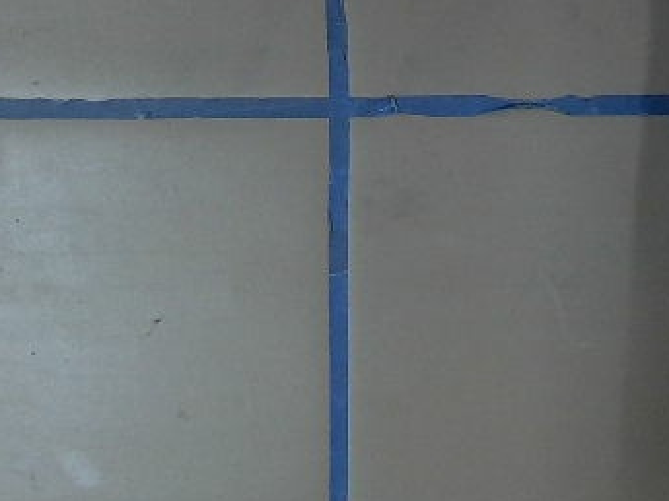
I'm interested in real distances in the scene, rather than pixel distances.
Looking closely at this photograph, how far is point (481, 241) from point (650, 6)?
0.455ft

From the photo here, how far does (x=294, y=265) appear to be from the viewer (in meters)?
0.459

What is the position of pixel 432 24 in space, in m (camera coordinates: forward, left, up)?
(0.426, -0.047, 0.108)

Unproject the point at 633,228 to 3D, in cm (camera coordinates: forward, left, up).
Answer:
(45.0, -15.0, 1.1)

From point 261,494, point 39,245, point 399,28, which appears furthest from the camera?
point 261,494

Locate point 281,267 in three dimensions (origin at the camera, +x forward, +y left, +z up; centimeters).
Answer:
(45.9, 2.7, -0.8)

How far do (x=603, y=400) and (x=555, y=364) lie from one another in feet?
0.111

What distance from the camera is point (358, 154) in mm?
443

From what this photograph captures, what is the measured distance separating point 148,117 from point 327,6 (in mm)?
103

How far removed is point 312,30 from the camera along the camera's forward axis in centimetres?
42.9

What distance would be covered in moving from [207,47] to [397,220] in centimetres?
12.6

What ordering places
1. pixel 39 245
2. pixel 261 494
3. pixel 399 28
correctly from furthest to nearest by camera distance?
pixel 261 494 → pixel 39 245 → pixel 399 28

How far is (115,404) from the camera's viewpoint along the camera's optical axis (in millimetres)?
481

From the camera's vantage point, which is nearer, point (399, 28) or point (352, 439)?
point (399, 28)

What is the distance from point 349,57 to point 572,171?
12.4 cm

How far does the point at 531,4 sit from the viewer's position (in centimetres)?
42.3

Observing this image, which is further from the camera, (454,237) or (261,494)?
(261,494)

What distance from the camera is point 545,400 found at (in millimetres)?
474

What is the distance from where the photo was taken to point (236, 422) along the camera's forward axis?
48.1 cm

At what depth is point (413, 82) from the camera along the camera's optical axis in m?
0.434

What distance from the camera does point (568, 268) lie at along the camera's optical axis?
0.456 metres

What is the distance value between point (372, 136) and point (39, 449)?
9.64 inches

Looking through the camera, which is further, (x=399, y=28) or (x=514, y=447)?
(x=514, y=447)
